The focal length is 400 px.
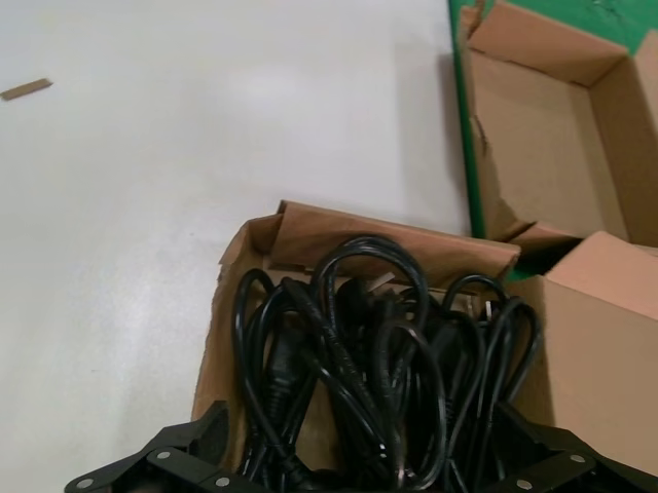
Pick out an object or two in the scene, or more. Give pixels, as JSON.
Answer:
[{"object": "cords", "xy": [379, 349]}]

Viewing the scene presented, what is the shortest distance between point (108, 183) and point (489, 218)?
28.5cm

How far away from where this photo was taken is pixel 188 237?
280 mm

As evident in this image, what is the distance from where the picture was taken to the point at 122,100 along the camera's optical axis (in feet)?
1.002

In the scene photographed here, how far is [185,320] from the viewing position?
25.8 centimetres

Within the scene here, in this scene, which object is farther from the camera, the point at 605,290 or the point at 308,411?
the point at 605,290

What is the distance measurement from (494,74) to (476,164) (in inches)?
5.55

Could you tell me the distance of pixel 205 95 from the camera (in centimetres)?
32.8

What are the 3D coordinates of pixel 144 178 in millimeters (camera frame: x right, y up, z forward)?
(-134, 51, 287)

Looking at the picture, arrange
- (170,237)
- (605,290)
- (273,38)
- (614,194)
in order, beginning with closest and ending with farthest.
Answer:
(170,237) → (605,290) → (273,38) → (614,194)

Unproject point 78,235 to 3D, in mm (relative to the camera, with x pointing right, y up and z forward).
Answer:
(-164, 9, 259)

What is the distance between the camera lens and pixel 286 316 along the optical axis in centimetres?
25.3

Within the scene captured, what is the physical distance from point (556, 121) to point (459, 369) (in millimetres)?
321

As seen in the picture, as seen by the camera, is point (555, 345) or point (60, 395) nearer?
point (60, 395)

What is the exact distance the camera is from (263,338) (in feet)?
0.768

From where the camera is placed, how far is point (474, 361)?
0.832 feet

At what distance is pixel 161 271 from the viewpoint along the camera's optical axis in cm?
26.6

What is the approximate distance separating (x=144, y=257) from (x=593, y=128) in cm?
47.0
